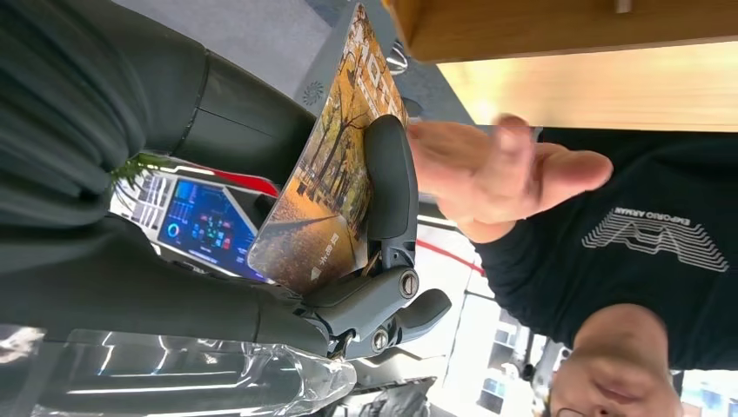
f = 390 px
Input: Please report the distance between the lens and the surface at (224, 44). Measure in centimetres.
Output: 247.2cm.
Input: If you measured straight from the surface at (658, 244) to the surface at (224, 44) with a ruler, what would you get (centimetres)?
Output: 256.3cm.
Input: Pick the farther one: the surface at (548, 364) or the surface at (624, 241).
Output: The surface at (548, 364).
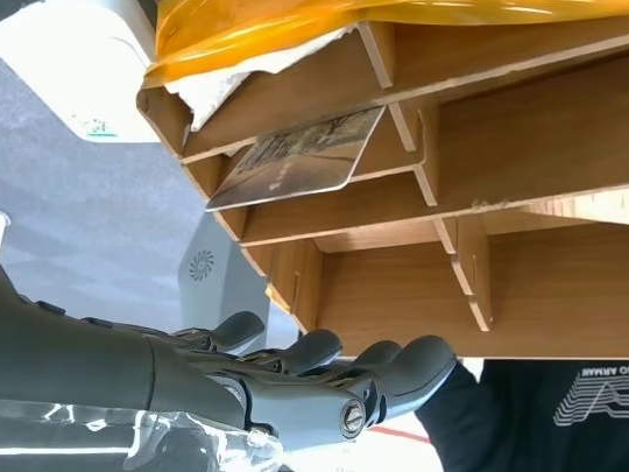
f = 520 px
Input: Please report the distance between the lens and the surface at (523, 266). Measure in centimetres.
Output: 25.3cm.
Input: If you measured straight from the surface at (458, 394) to the surface at (523, 266) with a ruler, what would you get (centimetres)?
Output: 55.9cm.
Input: Pick the farther one: the surface at (458, 394) or the surface at (376, 7).
Output: The surface at (458, 394).
